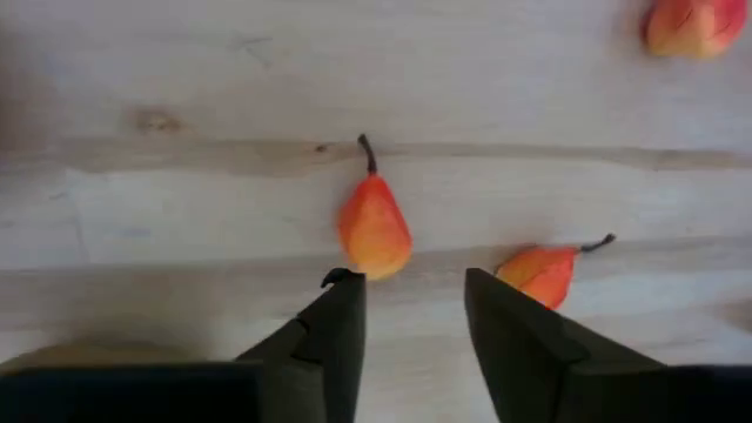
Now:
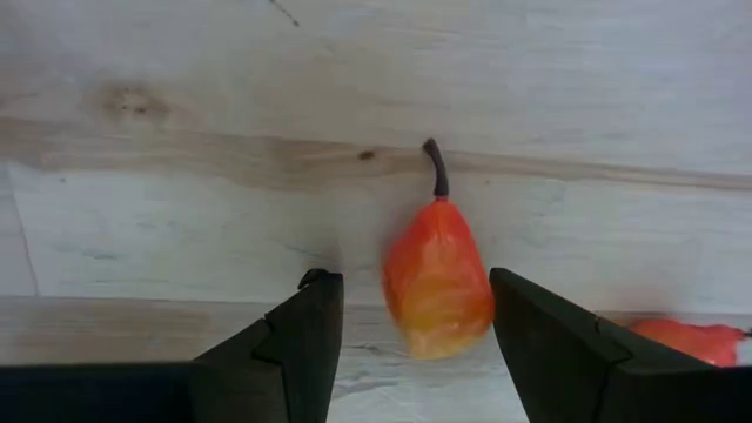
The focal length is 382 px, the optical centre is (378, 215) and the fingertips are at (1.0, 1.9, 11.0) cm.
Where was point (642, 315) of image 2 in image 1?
[520, 246]
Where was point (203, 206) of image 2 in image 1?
[210, 192]
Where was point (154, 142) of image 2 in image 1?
[172, 149]
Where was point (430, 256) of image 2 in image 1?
[366, 209]
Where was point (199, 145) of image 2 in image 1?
[204, 149]
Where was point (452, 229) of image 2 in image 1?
[381, 194]
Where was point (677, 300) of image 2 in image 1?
[542, 233]
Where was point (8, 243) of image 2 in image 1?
[66, 228]
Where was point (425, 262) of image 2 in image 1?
[364, 213]
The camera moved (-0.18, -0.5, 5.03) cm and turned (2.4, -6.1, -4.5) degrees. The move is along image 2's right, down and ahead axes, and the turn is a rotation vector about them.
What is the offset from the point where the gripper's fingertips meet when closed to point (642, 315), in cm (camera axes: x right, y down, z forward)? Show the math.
Match in image 1: (520, 246)
Lens distortion: small
With the camera's turn undone = (520, 246) rotated by (-2.4, 6.1, 4.5) degrees = (565, 277)
Parallax in x = 565 - 642 = -77 px
Pixels from centre = 565 - 378 = 187 px
Depth = (focal length * move right - pixels from centre * move ahead) / parallax = (382 * (-0.18) - 187 * 5.03) / (-77) = (-68.76 - 940.61) / (-77) = -1009.37 / (-77) = 13.1 cm
Right of the camera: about 9.2 cm
Down from the camera: about 3.5 cm
Offset = (right, down, depth) - fingertips = (9.2, 3.5, 13.1) - (1.0, 1.9, 11.0) = (8.2, 1.6, 2.1) cm
Between the fingers? no
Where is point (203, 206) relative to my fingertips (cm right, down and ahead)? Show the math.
Match in image 1: (210, 192)
Lens distortion: small
With the camera's turn undone = (210, 192) rotated by (-2.4, 6.1, 4.5) degrees = (258, 198)
Parallax in x = 258 - 203 = 55 px
Pixels from centre = 258 - 378 = -120 px
Depth = (focal length * move right - pixels from centre * move ahead) / parallax = (382 * (-0.18) - (-120) * 5.03) / 55 = (-68.76 - (-603.6)) / 55 = 534.84 / 55 = 9.7 cm
Right of the camera = (x - centre x) * depth / focal length = (203 - 378) * 9.7 / 382 = -4.4 cm
Down from the camera = (y - centre y) * depth / focal length = (206 - 215) * 9.7 / 382 = -0.2 cm
Offset = (right, down, depth) - fingertips = (-4.4, -0.2, 9.7) - (1.0, 1.9, 11.0) = (-5.4, -2.1, -1.3) cm
Between the fingers? no
